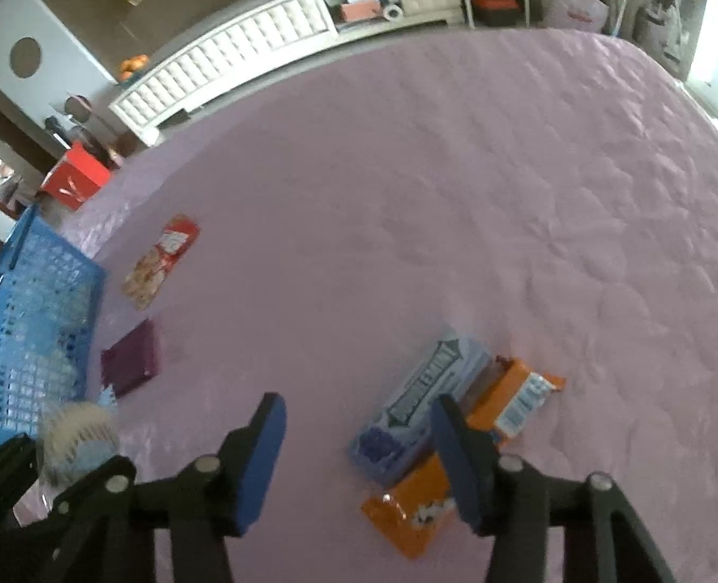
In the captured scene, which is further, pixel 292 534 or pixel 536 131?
pixel 536 131

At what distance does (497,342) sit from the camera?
14.4 cm

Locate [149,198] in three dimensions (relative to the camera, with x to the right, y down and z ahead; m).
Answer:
(-0.233, -0.109, 0.301)

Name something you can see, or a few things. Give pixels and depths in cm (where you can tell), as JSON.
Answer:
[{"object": "orange snack bar", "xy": [420, 496], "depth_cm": 11.0}, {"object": "purple-blue snack pack", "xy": [423, 407]}]

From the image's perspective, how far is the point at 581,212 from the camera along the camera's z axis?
154mm

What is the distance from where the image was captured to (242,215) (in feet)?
0.759

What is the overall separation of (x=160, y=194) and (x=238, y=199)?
0.425 feet

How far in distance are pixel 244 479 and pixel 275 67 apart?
5.149 ft

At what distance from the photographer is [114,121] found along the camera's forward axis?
1346mm

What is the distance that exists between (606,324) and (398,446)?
0.118 meters

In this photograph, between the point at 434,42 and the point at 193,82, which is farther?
the point at 193,82

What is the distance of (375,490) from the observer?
0.432ft

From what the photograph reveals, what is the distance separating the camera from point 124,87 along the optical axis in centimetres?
104.3

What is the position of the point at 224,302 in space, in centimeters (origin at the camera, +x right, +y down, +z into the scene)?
(-8.9, 0.6, 20.3)

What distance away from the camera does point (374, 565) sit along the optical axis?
0.115m

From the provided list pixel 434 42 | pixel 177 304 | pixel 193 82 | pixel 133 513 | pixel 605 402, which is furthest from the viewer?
pixel 193 82

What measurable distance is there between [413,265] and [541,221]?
0.259 feet

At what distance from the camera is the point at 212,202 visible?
251 mm
